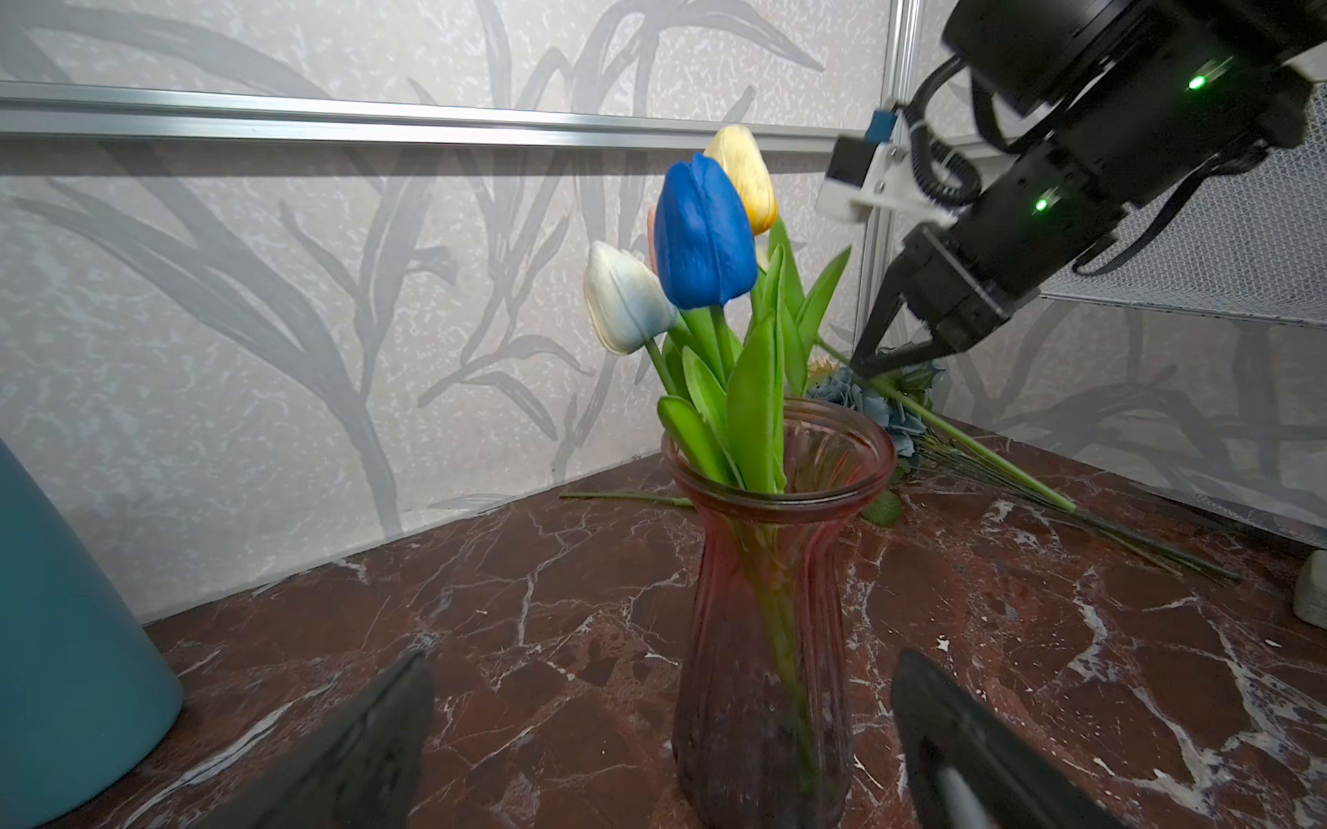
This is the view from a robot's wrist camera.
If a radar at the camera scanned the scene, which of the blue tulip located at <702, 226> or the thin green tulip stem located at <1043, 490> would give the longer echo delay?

the thin green tulip stem

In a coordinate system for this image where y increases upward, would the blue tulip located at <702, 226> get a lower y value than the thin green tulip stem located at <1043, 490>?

no

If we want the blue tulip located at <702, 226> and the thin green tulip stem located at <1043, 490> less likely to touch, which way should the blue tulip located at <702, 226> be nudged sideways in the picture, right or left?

left

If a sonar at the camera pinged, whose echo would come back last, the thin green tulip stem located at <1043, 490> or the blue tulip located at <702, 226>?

the thin green tulip stem

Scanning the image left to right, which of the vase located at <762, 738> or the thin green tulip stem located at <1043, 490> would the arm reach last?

the thin green tulip stem

